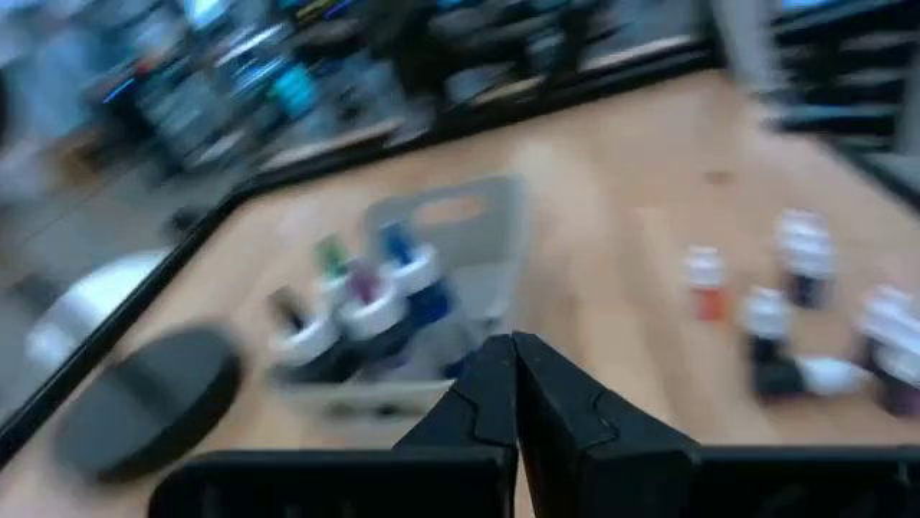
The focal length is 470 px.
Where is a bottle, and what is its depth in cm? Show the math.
Location: (705, 261)
Edges: (703, 247), (707, 319)
Span in the image = √((707 − 703)² + (319 − 247)²) = 72 px
Actual span ≈ 4.5 cm
Depth = focal length × actual span ÷ span in the image = 470 × 4.5 ÷ 72 = 29.4 cm
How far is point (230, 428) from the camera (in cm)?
34.7
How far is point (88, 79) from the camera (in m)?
3.622
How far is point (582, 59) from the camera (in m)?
0.613
